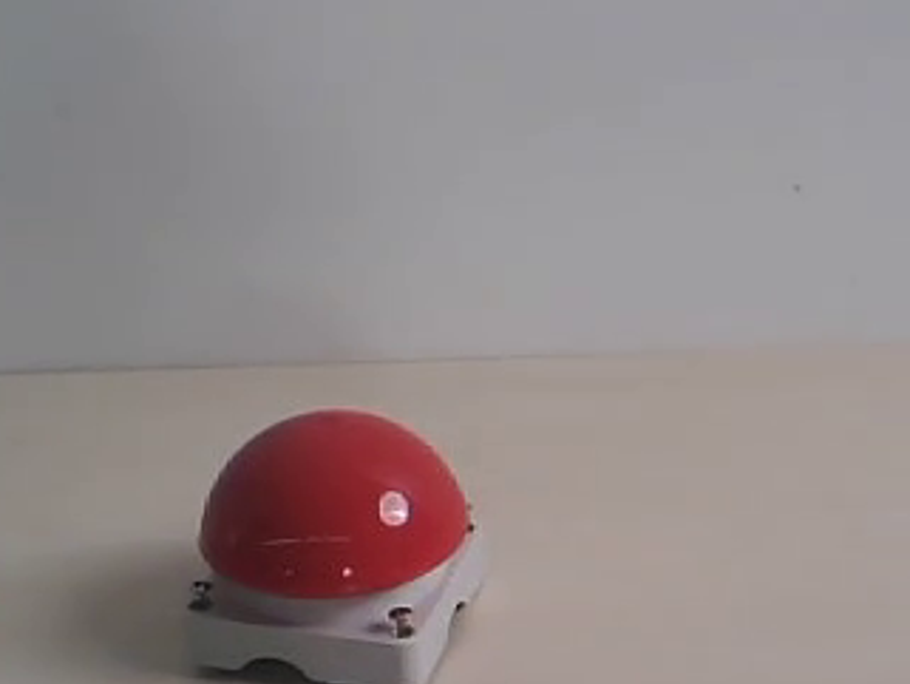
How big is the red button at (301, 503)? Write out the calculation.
True size ≈ 8.5 cm
Opposite edges: (208, 503), (466, 503)
Size in the image = 466 - 208 = 258 px
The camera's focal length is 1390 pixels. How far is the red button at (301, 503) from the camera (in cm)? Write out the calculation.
Depth = focal length * true size / size in the image = 1390 * 8.5 / 258 = 45.8 cm
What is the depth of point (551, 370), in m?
0.676
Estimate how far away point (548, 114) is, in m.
0.624
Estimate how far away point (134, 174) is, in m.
0.647
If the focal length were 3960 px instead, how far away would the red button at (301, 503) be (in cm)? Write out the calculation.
Depth = focal length * true size / size in the image = 3960 * 8.5 / 258 = 130.5 cm
